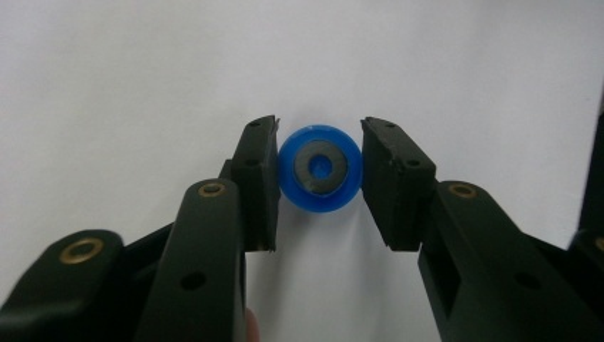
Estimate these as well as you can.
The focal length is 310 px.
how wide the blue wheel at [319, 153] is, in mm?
Around 26 millimeters, I'd say.
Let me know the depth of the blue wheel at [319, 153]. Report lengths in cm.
9.8 centimeters from the camera.
